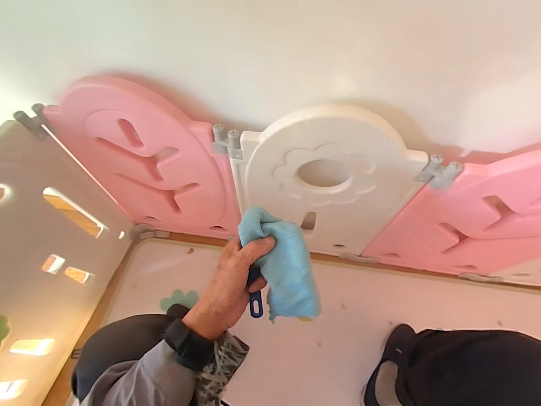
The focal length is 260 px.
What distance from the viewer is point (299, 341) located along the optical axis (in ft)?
2.481

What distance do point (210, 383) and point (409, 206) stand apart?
0.517 meters

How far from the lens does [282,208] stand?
69.4 centimetres

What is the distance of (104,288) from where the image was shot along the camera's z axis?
2.745ft

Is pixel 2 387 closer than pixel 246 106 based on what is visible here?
No

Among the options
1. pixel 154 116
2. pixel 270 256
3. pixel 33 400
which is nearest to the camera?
pixel 270 256

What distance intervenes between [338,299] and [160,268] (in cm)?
62.7

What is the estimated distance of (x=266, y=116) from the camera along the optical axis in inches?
21.00

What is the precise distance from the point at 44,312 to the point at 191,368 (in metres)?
0.601

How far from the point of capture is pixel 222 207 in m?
0.744

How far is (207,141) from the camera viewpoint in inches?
20.56

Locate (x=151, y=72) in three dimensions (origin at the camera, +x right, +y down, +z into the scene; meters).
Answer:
(-0.207, -0.226, 0.443)

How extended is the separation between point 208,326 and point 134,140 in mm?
434

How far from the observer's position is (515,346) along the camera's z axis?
14.57 inches

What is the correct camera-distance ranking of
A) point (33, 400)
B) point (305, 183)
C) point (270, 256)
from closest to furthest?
1. point (270, 256)
2. point (305, 183)
3. point (33, 400)

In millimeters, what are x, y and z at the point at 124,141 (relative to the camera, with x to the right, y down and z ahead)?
(-316, -133, 556)

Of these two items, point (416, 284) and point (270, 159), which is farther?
point (416, 284)

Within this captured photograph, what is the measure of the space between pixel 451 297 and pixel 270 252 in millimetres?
760

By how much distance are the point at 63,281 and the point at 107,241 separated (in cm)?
16.2

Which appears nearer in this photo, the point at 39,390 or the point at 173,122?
the point at 173,122

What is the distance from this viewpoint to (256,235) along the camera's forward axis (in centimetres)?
35.6

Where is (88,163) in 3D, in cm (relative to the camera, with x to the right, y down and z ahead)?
(-50.3, -11.0, 70.5)

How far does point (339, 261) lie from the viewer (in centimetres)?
90.4
